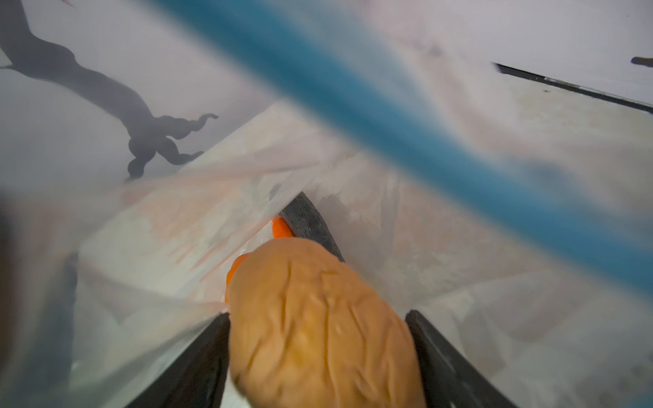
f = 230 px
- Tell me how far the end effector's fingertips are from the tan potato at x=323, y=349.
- 0.029 m.
